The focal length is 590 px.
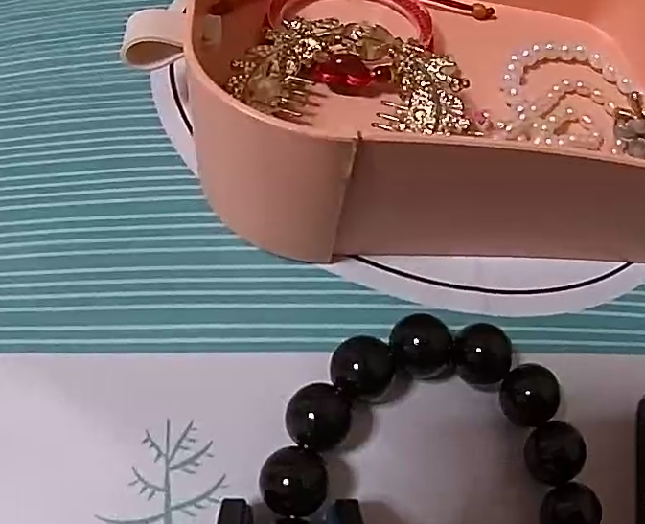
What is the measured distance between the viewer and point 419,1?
0.217 metres

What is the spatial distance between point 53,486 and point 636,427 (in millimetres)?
151

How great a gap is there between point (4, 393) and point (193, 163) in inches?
3.28

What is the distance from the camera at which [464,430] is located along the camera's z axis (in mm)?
136

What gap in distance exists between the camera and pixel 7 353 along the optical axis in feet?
0.439

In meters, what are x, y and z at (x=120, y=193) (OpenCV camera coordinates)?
(-0.057, -0.021, 0.161)

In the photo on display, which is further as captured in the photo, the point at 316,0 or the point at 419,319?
the point at 316,0

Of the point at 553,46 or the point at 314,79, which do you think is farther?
the point at 553,46

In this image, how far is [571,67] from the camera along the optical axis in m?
0.212

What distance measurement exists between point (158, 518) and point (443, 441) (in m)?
0.069

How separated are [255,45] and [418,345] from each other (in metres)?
0.116

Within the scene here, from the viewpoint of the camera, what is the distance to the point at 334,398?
12.5 centimetres

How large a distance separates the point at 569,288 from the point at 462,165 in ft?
0.201

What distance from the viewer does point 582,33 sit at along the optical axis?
0.226 meters

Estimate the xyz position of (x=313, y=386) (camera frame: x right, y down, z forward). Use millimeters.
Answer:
(-2, 27, 127)

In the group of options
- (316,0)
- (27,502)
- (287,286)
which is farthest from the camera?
(316,0)

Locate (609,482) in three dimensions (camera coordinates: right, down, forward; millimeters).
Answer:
(76, 54, 134)

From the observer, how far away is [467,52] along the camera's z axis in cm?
20.4

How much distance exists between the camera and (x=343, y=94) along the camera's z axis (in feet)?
0.606

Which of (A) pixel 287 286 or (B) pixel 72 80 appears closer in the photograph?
(A) pixel 287 286

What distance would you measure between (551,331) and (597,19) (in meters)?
0.159

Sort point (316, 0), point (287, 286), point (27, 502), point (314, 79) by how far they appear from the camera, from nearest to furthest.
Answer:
point (27, 502), point (287, 286), point (314, 79), point (316, 0)

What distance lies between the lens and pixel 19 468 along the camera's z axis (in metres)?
0.120
